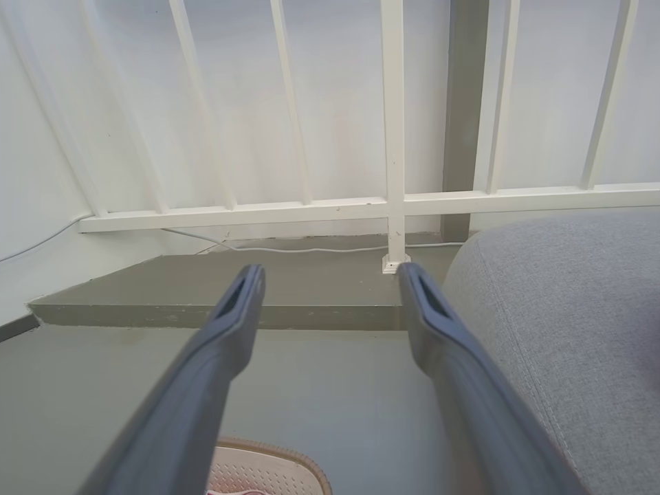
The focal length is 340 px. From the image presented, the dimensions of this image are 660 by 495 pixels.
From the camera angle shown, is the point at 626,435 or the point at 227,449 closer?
the point at 626,435

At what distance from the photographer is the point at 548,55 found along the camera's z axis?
76.7 cm

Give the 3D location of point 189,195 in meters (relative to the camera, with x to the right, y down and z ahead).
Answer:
(-0.447, -0.165, 1.055)

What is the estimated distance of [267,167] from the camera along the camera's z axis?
101.1cm

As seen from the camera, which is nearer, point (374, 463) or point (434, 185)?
point (374, 463)

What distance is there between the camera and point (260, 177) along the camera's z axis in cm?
103.0

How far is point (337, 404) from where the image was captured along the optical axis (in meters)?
0.621

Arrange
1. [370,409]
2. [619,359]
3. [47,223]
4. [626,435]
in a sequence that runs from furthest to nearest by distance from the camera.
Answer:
[47,223] > [370,409] > [619,359] > [626,435]

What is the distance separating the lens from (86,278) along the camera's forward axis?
3.127 ft

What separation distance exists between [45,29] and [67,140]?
0.793 feet

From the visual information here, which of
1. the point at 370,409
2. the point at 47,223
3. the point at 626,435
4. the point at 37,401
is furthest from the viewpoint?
the point at 47,223

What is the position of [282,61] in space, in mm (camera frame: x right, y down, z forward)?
(-89, -356, 635)

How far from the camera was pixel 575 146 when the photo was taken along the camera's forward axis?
33.62 inches

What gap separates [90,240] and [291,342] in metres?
0.657

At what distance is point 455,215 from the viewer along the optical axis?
0.938m

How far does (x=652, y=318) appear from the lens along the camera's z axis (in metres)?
0.267

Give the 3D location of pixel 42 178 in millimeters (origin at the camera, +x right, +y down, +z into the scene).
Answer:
(-719, -173, 800)

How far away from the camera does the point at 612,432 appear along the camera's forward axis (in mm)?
214

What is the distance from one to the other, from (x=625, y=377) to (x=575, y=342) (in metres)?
0.043

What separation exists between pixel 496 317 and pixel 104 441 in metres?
0.695

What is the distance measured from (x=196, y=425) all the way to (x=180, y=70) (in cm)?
103.8

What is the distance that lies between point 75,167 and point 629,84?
1351 mm

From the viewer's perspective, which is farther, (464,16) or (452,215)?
(452,215)
